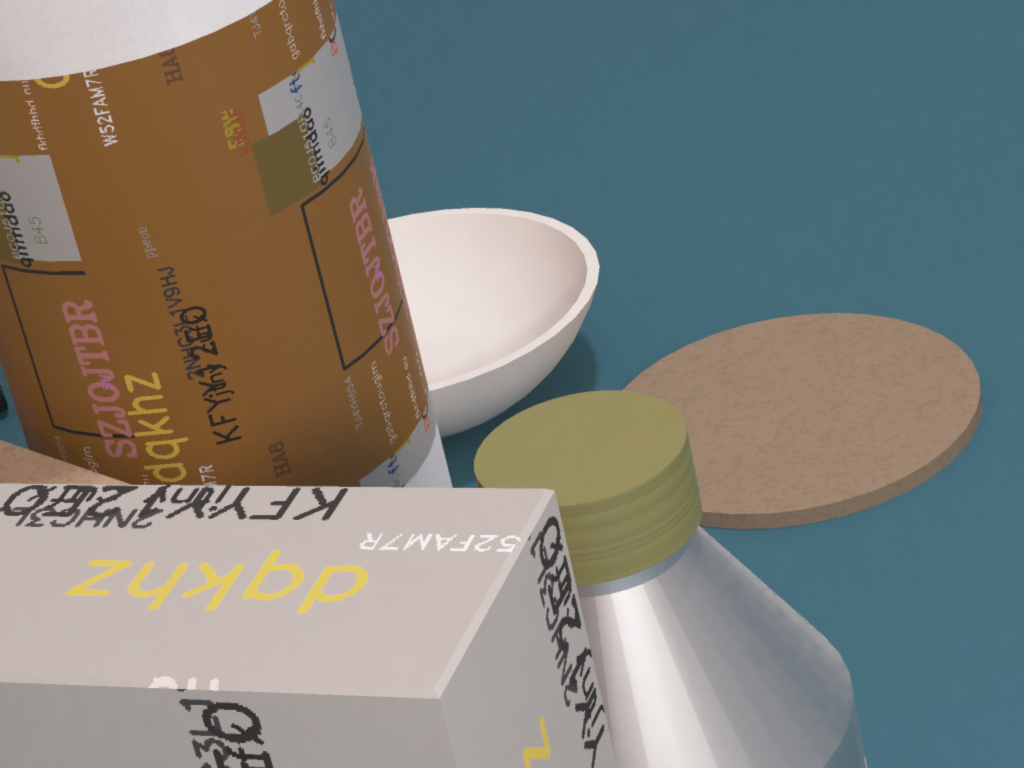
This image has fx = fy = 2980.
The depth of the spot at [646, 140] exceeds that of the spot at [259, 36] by 28 cm.
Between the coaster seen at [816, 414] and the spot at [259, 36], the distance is 19 cm.
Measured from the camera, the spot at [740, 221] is 81 cm away.
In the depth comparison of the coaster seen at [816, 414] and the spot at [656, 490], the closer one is the spot at [656, 490].
